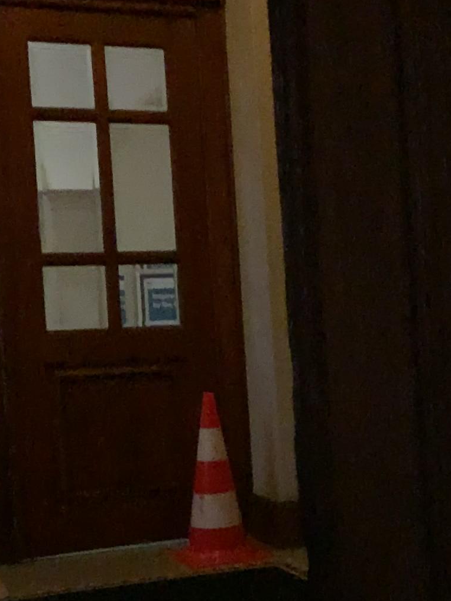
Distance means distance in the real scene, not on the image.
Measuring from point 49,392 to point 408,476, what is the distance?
3.28 metres

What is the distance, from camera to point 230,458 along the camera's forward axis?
15.5 feet

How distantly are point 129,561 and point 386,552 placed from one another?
3.07m

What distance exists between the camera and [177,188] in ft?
15.7

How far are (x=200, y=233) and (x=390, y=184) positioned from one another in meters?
3.36

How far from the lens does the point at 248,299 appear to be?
15.2ft

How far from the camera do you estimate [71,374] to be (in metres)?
4.47

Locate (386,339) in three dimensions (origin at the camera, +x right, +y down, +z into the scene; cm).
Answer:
(23, 6, 135)

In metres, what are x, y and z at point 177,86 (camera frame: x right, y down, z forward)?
(-0.24, -1.08, 4.82)

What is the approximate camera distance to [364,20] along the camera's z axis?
1.37 metres

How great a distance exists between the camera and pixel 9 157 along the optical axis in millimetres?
4403

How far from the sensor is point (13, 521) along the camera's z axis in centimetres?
430

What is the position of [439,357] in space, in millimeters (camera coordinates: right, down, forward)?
(308, 82, 1370)

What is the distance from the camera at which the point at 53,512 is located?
14.3 ft

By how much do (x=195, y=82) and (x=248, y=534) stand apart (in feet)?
7.45

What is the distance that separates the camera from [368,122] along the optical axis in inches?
53.7
